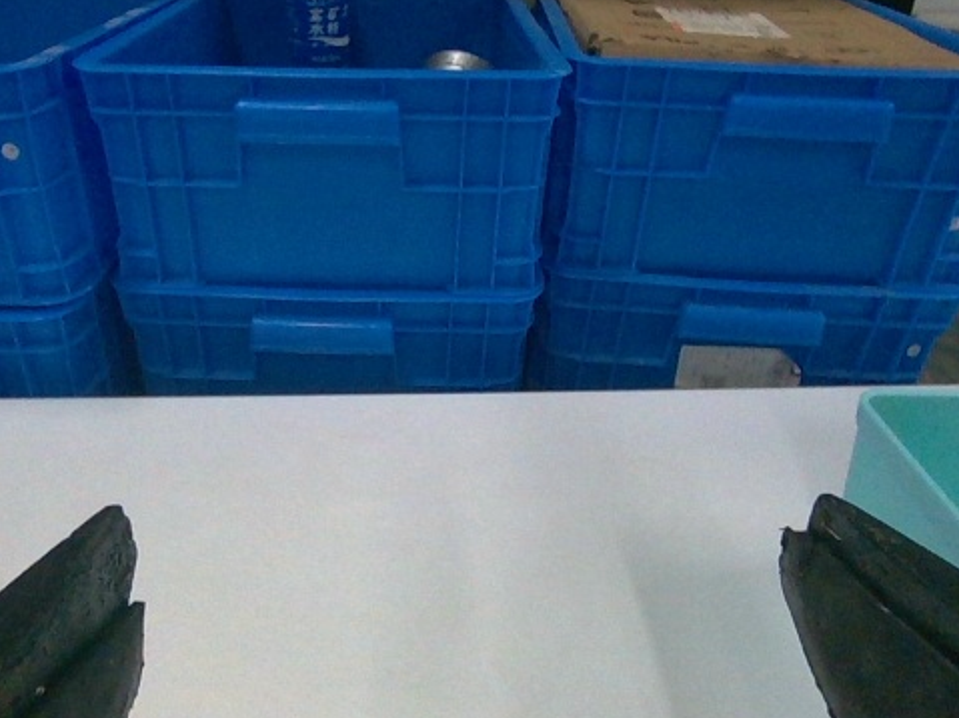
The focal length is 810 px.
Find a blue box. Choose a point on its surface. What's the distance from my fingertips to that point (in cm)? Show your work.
Where the fingertips would meet: at (471, 518), depth: about 10.0 cm
Blue box: at (385, 173), depth: about 53.4 cm
Ahead = object depth - fingertip depth = 53.4 - 10.0 = 43.4 cm
Right of the fingertips: about -1.9 cm
Down from the fingertips: about -13.1 cm
Total distance = sqrt(ahead^2 + right^2 + down^2) = sqrt(43.4^2 + (-1.9)^2 + (-13.1)^2) = 45.4 cm
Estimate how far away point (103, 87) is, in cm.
50.8
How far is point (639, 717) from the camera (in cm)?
35.1
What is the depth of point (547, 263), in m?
0.625
